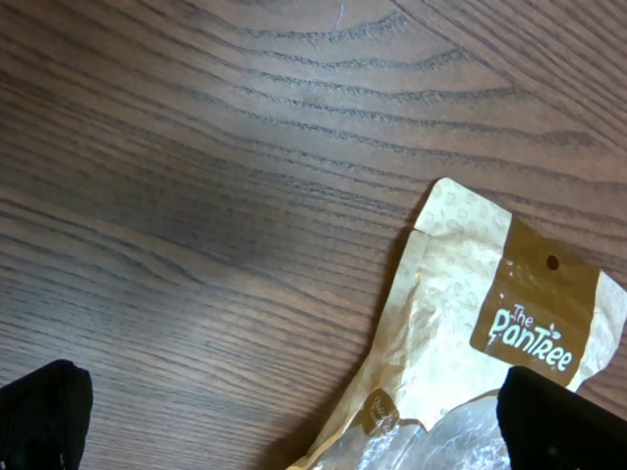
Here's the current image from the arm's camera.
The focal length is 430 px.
the packet forward separation from fingertips along the gripper's pointing direction: 0.09 meters
left or right from the gripper to the packet: right
